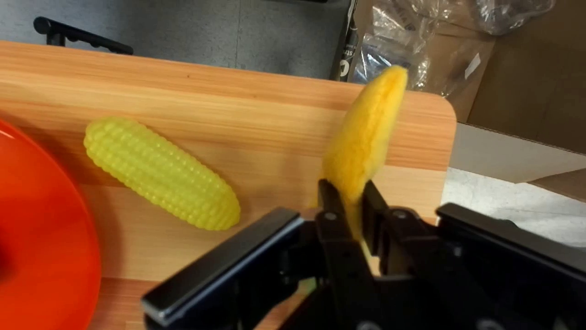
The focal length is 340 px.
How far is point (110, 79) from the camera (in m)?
0.189
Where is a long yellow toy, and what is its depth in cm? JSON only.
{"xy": [366, 133], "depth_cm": 15.8}
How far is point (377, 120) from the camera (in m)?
0.160
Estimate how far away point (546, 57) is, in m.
0.574
